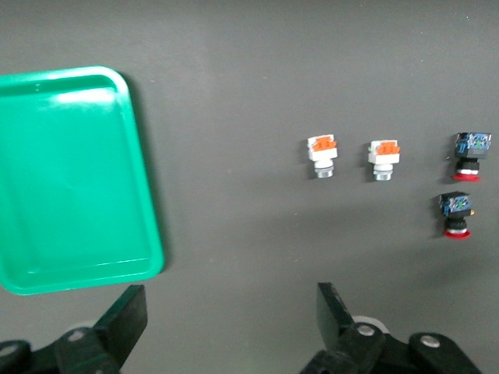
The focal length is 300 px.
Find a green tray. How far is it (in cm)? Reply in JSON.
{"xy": [79, 227], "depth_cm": 49.7}
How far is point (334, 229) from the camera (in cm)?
52.4
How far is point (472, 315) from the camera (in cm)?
58.6
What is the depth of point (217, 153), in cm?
48.0
